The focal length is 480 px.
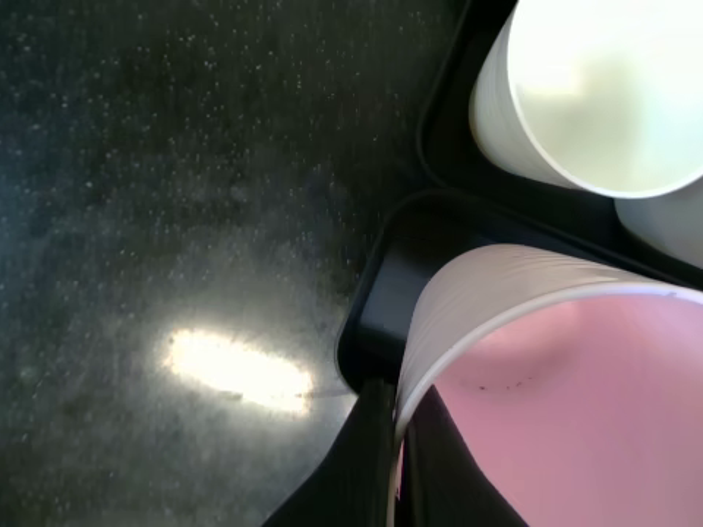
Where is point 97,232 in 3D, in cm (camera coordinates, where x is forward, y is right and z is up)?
(21.5, -11.2, 1.4)

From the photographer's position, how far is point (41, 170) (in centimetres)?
21.2

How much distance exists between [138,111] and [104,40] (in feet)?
0.11

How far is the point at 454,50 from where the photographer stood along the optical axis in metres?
0.20

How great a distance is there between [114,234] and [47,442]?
0.10m

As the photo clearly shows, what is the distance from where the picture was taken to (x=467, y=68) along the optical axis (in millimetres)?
209

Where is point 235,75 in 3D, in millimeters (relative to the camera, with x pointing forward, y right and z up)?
(208, -50, 82)

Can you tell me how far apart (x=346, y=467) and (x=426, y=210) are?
0.512 ft

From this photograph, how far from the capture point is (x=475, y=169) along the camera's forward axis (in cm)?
21.2

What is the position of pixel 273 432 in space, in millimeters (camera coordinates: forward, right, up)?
(224, -36, -79)

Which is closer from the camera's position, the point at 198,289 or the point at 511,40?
the point at 511,40

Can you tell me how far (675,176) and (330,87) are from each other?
139 millimetres

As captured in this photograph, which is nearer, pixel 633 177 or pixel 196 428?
pixel 633 177

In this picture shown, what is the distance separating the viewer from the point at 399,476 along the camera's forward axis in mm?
70

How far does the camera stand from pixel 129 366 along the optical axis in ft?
0.72

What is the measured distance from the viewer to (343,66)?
0.21m

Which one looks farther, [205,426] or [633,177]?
[205,426]

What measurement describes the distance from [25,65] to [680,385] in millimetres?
266

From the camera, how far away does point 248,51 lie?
0.21m

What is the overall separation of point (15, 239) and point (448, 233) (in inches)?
7.56

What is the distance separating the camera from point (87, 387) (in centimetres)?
22.2
